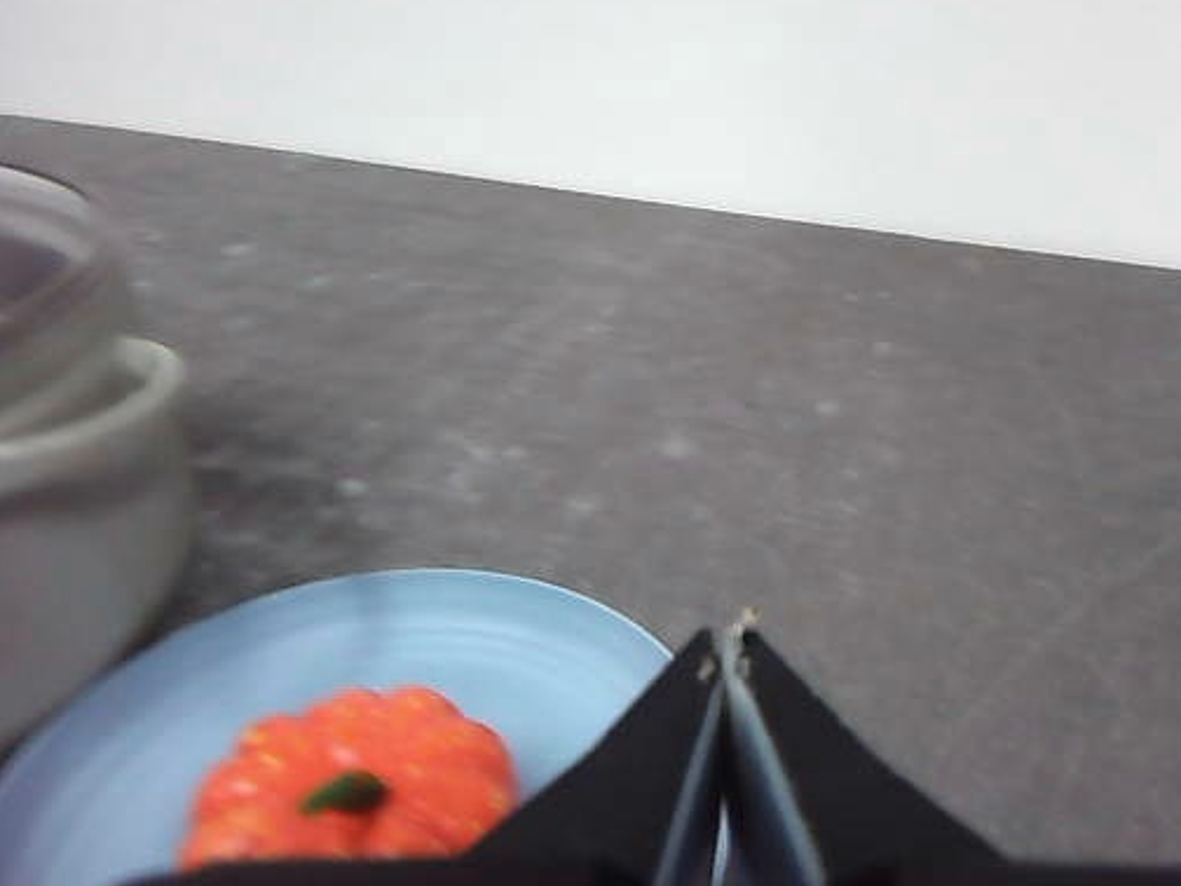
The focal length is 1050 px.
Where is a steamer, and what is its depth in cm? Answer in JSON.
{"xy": [52, 528], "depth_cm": 28.5}
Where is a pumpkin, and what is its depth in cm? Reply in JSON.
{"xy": [352, 779], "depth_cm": 24.4}
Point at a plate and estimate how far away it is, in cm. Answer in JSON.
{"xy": [312, 652], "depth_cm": 35.8}
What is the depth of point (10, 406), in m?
0.275
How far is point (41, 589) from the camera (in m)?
0.291
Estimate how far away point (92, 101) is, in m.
0.896
